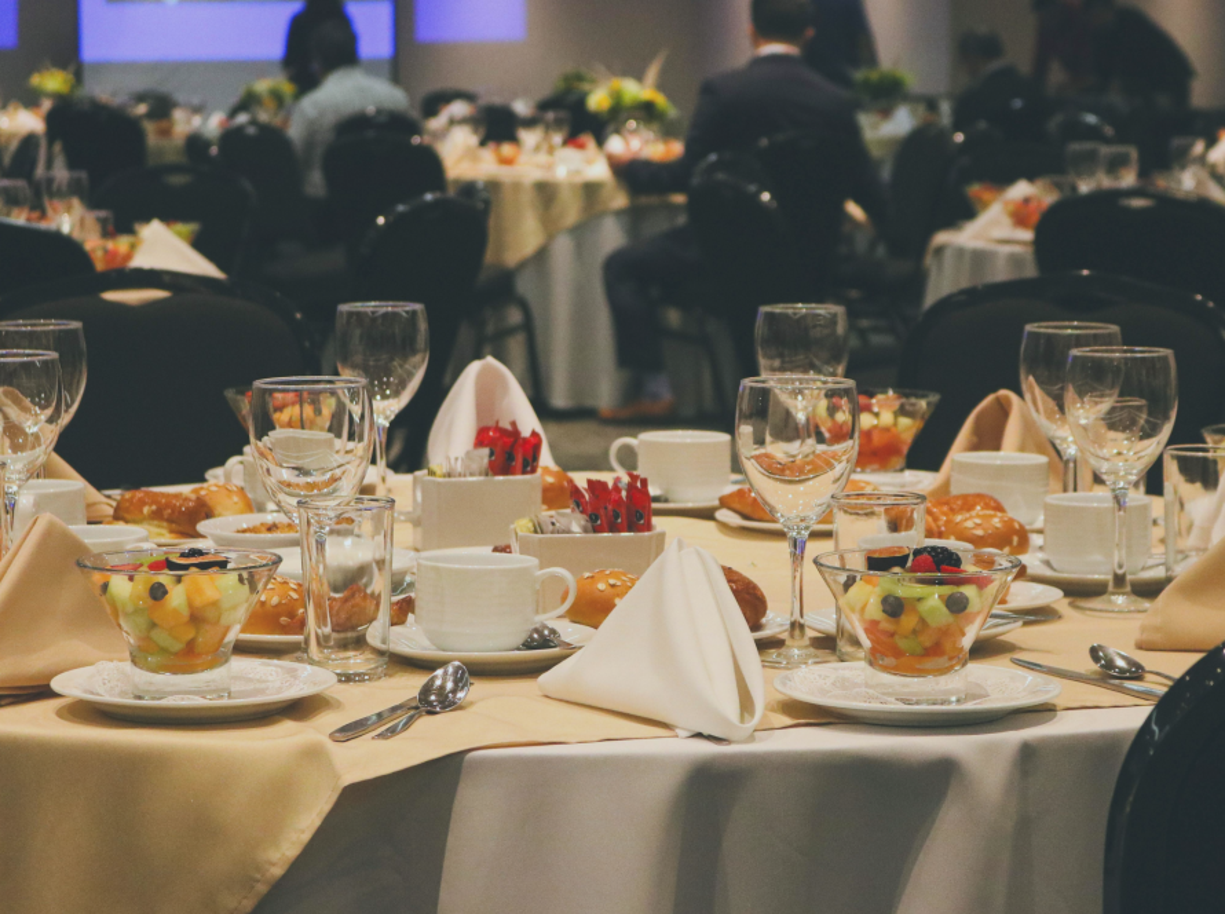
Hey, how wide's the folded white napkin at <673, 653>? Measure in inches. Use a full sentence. The folded white napkin at <673, 653> is approximately 5.1 in in width.
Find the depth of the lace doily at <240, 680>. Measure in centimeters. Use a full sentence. The lace doily at <240, 680> appears at a camera distance of 149.4 cm.
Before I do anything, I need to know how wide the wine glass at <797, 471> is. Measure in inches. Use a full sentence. Width-wise, the wine glass at <797, 471> comes in at 2.7 in.
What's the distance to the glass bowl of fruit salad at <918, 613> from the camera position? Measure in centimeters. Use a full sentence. From the viewpoint of this photo, the glass bowl of fruit salad at <918, 613> is 142.7 cm away.
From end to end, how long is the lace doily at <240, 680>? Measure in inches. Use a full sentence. The true length of the lace doily at <240, 680>, not its pixel size, is 5.4 in.
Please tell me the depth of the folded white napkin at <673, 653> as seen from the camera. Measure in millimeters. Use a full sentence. From the lens, the folded white napkin at <673, 653> is about 1446 mm away.
